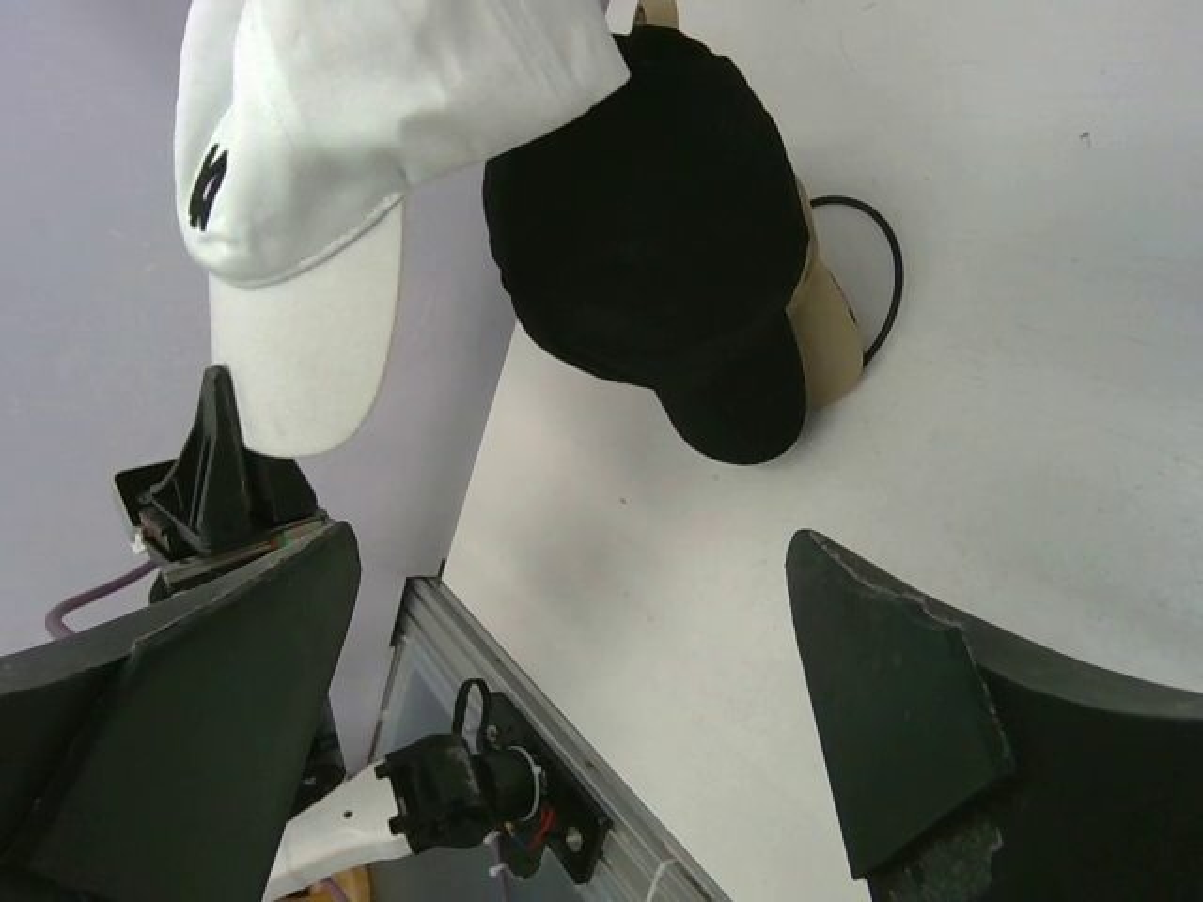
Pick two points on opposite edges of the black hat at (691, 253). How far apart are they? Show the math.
Real span: about 15.0 cm
Edges: (578, 366), (787, 160)
Span in the image = sqrt((787 - 578)^2 + (366 - 160)^2) = 293 px
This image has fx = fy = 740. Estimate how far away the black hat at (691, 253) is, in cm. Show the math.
Depth = focal length * real span / span in the image = 740 * 15.0 / 293 = 37.9 cm
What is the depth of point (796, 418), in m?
0.47
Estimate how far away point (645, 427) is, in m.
0.64
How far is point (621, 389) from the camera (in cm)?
67.1
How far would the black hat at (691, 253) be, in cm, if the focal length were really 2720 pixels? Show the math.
Depth = focal length * real span / span in the image = 2720 * 15.0 / 293 = 139.2 cm
